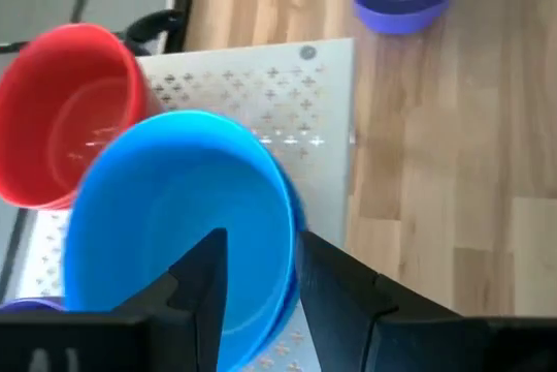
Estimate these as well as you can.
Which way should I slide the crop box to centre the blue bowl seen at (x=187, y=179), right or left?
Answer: left
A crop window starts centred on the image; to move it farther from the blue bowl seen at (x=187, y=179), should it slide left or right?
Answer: right
